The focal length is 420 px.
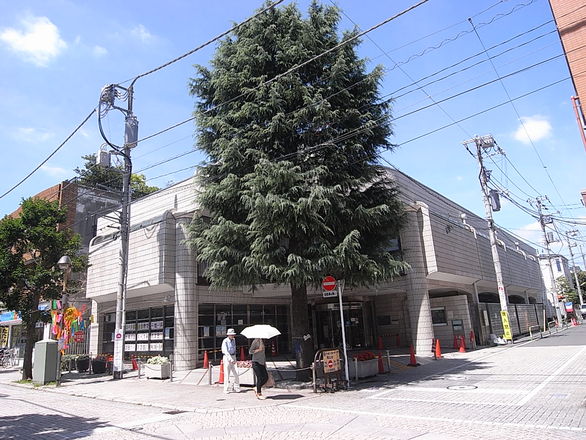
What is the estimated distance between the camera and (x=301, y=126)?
1328 centimetres

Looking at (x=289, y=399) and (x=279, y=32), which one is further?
(x=279, y=32)

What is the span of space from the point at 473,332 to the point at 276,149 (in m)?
15.3

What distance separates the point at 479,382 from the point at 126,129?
631 inches

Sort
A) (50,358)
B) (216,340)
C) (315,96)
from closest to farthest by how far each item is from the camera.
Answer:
(315,96)
(50,358)
(216,340)

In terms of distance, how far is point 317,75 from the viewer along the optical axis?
1363cm

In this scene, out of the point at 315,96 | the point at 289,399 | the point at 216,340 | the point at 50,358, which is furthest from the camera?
the point at 216,340

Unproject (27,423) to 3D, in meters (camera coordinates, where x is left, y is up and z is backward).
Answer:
(5.73, -4.39, -9.00)

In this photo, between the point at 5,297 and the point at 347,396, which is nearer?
the point at 347,396

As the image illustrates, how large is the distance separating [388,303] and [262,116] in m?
15.5

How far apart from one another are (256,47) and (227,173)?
163 inches

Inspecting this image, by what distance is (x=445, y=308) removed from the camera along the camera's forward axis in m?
22.3

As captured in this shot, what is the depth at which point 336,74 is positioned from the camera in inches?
510

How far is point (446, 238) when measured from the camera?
2183 cm

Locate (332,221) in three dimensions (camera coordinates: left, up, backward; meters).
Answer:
(-1.19, -0.05, -12.54)

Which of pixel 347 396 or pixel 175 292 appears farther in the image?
pixel 175 292

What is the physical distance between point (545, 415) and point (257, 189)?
8.57m

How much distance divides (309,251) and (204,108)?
676 cm

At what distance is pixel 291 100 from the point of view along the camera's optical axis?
13109 mm

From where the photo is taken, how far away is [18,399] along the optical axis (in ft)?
42.7

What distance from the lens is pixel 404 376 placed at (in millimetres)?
13633

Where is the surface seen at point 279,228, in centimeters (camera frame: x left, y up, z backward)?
(39, -24, -1189)

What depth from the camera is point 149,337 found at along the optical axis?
68.7 feet
